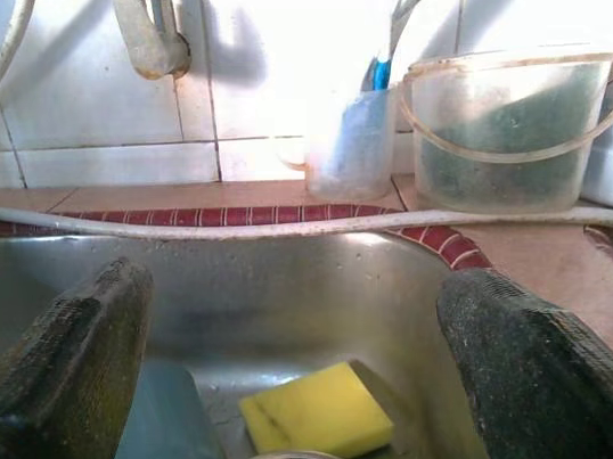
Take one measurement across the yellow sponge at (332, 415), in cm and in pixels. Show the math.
True size ≈ 9.3 cm
Opposite edges: (253, 444), (376, 400)
Size in pixels = √((376 - 253)² + (444 - 400)²) = 131 px
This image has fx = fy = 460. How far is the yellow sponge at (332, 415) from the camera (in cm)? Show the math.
Distance from the camera = focal length · true size / size in pixels = 460 · 9.3 / 131 = 32.7 cm
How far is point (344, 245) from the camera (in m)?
0.32
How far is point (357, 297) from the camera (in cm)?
33.5
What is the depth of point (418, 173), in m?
0.30
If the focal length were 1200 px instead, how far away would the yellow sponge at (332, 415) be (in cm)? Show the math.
Distance from the camera = focal length · true size / size in pixels = 1200 · 9.3 / 131 = 85.2 cm
